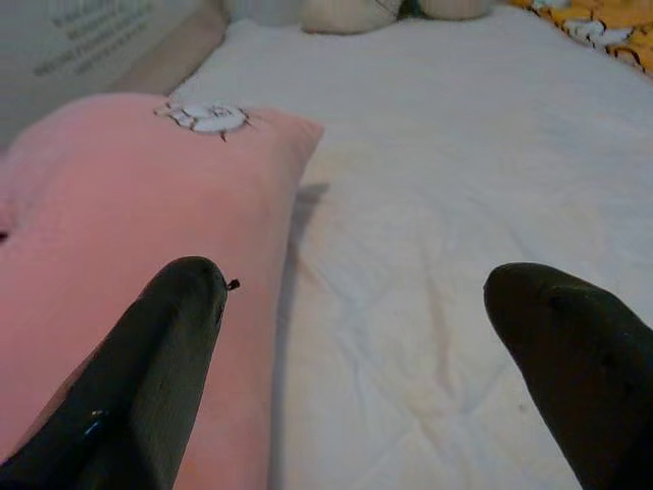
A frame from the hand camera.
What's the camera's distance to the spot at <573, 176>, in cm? 46.8 centimeters.
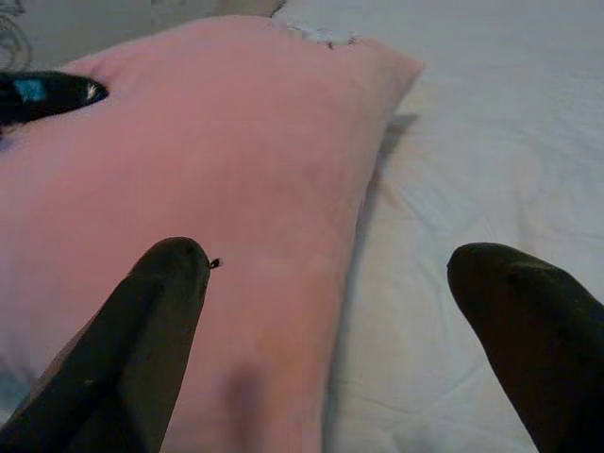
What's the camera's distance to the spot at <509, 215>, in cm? 32.4 centimeters.
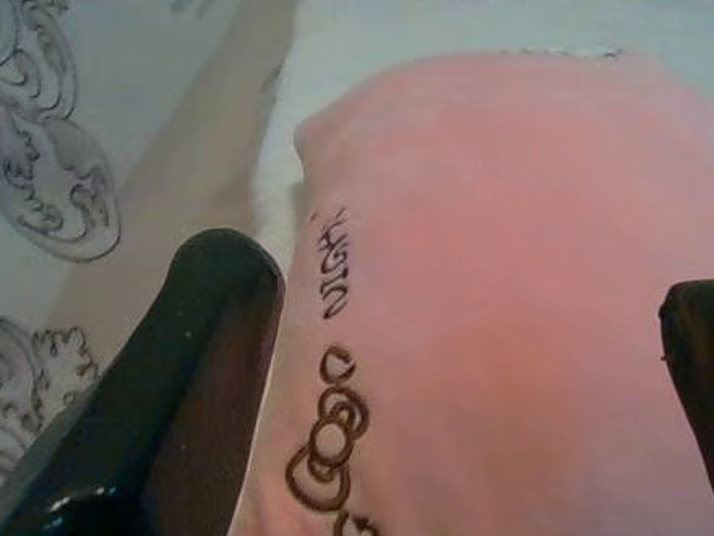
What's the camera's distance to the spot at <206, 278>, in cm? 8.7 centimeters.
